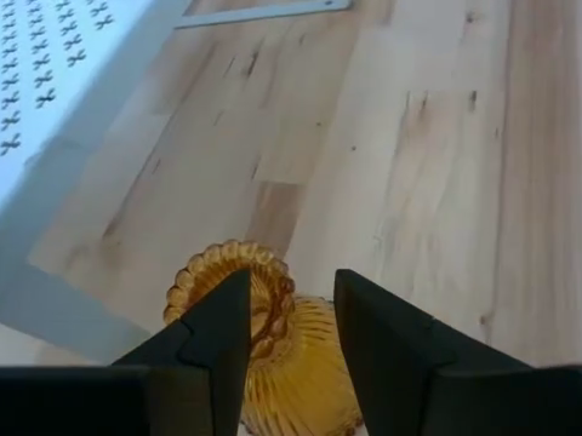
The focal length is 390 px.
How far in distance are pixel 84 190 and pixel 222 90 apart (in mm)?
111

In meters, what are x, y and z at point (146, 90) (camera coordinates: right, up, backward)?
(-0.104, 0.092, -0.275)

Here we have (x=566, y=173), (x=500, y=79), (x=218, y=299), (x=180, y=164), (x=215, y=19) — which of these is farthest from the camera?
(x=215, y=19)

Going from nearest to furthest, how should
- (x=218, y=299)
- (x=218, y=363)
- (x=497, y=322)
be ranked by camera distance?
(x=218, y=363)
(x=218, y=299)
(x=497, y=322)

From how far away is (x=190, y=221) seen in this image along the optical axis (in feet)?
0.689

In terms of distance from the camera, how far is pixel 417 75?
0.218 meters

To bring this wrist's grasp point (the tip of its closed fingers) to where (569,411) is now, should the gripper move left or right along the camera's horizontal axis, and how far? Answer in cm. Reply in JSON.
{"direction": "right", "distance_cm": 2.5}

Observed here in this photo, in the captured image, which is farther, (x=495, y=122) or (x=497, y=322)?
(x=495, y=122)

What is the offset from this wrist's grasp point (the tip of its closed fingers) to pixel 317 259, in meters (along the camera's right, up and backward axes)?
(0.010, 0.001, -0.072)

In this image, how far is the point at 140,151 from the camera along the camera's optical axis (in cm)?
24.6

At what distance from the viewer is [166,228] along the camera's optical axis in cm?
21.2

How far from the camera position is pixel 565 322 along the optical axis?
0.482ft

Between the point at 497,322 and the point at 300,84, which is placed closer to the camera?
the point at 497,322

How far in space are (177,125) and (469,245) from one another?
0.182 meters

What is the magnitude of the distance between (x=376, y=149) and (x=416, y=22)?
0.306ft

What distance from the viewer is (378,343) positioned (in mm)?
78

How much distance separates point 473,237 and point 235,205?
113mm

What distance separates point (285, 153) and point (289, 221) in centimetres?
4.2

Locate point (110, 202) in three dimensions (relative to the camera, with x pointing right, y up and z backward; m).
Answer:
(-0.110, 0.009, -0.232)

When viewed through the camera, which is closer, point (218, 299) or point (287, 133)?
point (218, 299)

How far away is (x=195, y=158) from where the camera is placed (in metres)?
0.232

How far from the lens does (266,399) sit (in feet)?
0.361

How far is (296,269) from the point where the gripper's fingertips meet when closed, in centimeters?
7.2

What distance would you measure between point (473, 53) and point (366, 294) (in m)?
0.182

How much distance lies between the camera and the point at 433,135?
0.650 ft

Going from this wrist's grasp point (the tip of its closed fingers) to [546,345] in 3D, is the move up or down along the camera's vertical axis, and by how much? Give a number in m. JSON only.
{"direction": "down", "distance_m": 0.025}

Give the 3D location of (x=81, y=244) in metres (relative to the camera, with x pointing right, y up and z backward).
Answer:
(-0.123, -0.015, -0.222)
